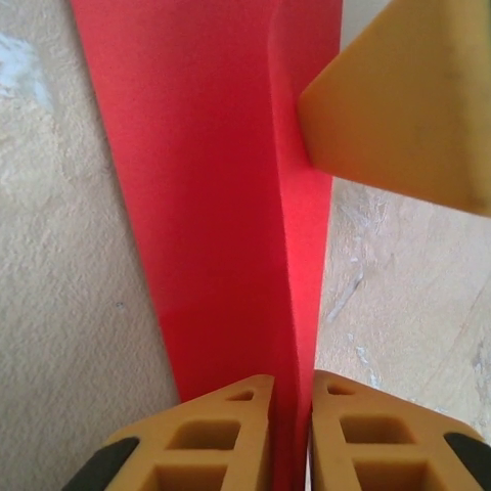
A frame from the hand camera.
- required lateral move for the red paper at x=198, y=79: left
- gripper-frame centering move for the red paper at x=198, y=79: left 2.1 cm, then up 6.6 cm
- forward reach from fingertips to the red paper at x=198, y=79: 3.1 cm
